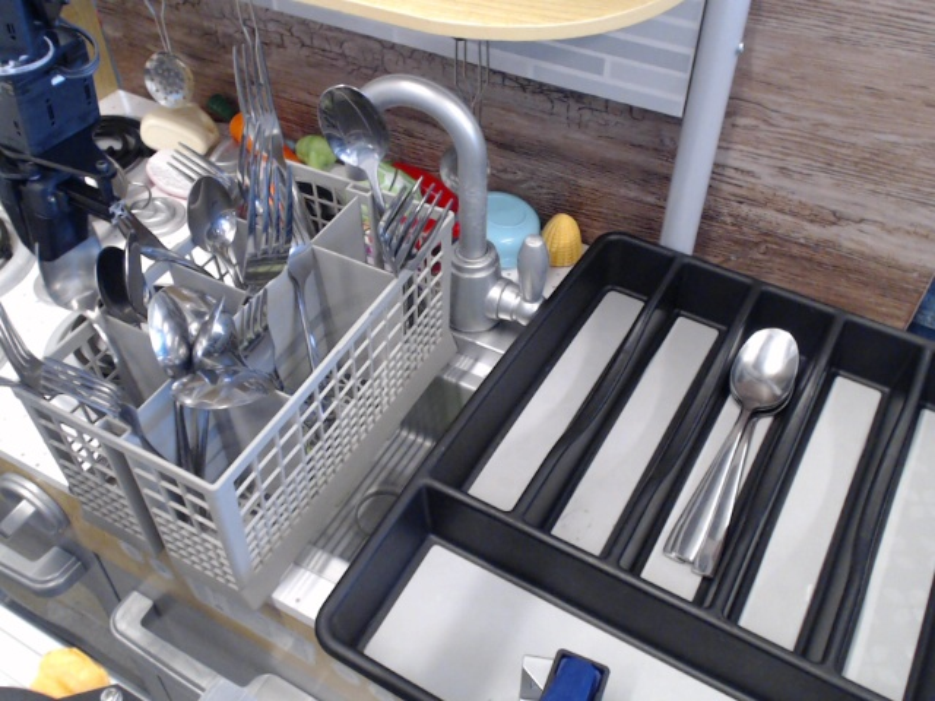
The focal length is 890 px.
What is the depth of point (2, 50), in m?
0.383
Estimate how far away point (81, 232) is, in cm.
46.7
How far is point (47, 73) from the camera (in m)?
0.401
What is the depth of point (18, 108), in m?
0.397
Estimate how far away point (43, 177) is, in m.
0.423
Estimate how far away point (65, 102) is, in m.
0.418
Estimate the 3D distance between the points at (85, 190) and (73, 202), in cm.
1.0
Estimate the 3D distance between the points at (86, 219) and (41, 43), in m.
0.095
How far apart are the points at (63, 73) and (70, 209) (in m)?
0.073
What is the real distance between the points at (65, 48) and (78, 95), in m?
0.025
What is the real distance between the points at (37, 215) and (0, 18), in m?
0.097
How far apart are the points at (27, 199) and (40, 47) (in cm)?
7.6
